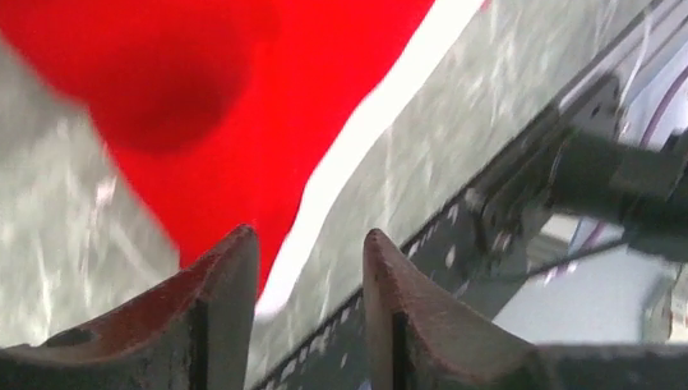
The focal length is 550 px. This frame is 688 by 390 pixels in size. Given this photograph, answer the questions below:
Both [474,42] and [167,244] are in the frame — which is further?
[474,42]

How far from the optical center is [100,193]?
7.86 inches

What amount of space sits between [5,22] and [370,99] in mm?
166

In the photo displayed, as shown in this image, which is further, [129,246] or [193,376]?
[129,246]

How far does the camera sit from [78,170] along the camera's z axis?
0.630 feet

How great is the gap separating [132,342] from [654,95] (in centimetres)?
58.5

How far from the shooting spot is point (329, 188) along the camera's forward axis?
0.279 m

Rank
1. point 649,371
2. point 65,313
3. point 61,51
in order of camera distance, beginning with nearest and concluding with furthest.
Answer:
point 649,371, point 61,51, point 65,313

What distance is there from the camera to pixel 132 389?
0.052m

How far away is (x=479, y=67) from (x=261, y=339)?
0.668 ft

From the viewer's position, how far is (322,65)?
0.813ft

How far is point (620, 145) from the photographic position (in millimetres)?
389

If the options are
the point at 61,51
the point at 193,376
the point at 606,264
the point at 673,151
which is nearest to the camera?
the point at 193,376

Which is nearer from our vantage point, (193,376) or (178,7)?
(193,376)

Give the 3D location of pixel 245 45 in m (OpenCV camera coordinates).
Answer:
(-0.039, -0.059, 0.215)

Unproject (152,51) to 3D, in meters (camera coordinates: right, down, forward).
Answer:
(-0.067, -0.050, 0.189)

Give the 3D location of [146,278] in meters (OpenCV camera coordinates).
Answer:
(-0.080, 0.034, 0.223)

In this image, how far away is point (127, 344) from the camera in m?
0.072

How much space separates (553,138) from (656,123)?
0.736 feet

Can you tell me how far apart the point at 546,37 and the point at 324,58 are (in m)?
0.206

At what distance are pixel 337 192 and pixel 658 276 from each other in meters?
0.630

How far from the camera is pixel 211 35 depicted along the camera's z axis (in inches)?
8.00

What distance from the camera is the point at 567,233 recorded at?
460 mm
